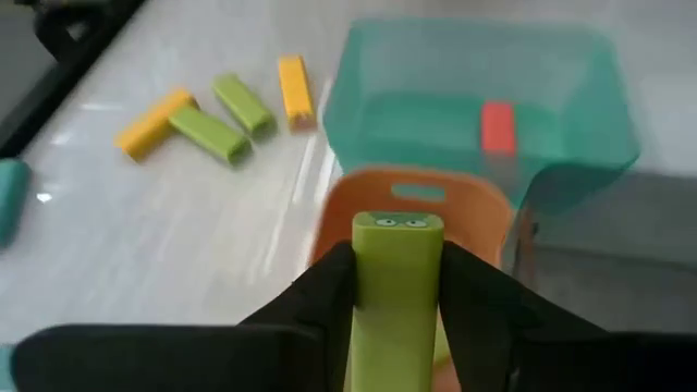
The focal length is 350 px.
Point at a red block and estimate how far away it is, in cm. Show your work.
Position in the image: (498, 125)
Opposite edges: (481, 129), (514, 129)
Size in pixels = 514 - 481 = 33 px
True size ≈ 2.5 cm
Depth = focal length · true size / size in pixels = 350 · 2.5 / 33 = 26.5 cm
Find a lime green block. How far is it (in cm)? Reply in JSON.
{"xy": [394, 277], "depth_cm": 9.3}
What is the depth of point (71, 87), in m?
0.35
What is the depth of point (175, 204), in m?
0.28
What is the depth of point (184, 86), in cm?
34.6
